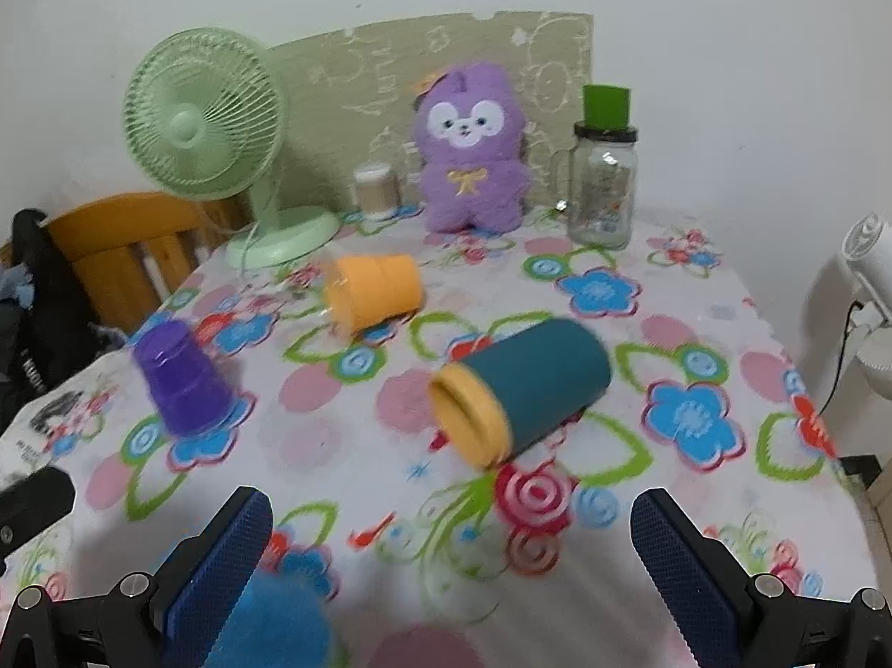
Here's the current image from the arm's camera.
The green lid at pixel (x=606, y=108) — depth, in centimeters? 36.7 centimeters
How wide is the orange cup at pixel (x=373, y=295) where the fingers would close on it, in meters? 0.061 meters
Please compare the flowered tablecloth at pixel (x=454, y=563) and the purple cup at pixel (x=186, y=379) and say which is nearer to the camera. The flowered tablecloth
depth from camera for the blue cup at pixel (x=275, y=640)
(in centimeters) 18.3 centimeters
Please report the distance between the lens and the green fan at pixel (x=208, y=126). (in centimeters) 35.7 centimeters
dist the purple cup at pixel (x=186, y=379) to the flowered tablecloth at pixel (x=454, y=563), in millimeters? 225 millimeters
